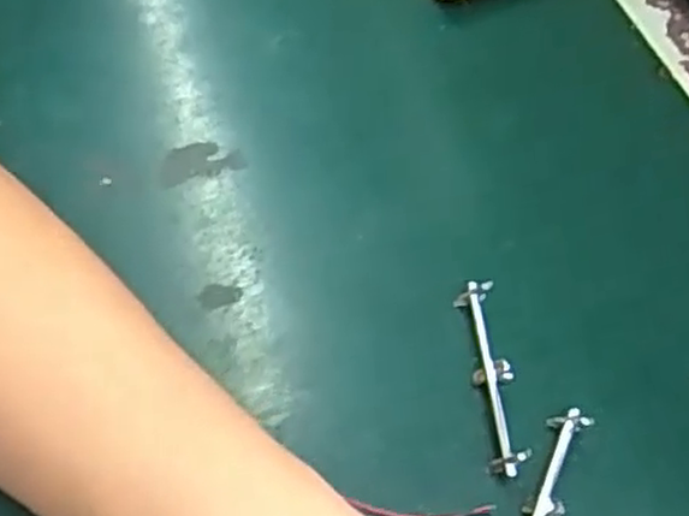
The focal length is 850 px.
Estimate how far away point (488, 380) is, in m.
0.30
